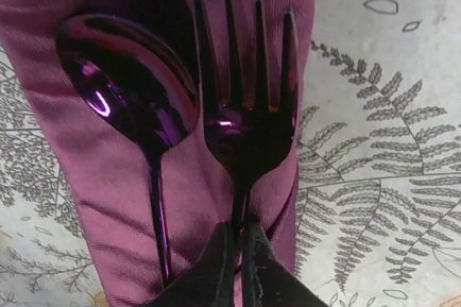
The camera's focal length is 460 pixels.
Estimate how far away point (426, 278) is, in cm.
16.7
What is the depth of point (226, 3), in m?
0.111
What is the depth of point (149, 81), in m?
0.123
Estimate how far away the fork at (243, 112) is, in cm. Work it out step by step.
Physical size: about 2.4 cm
Edge pixels: (203, 116), (296, 108)
Size in pixels = sqrt((296 - 203)^2 + (116 - 108)^2) = 93 px
Distance from the camera = focal length * physical size / size in pixels = 460 * 2.4 / 93 = 11.9 cm
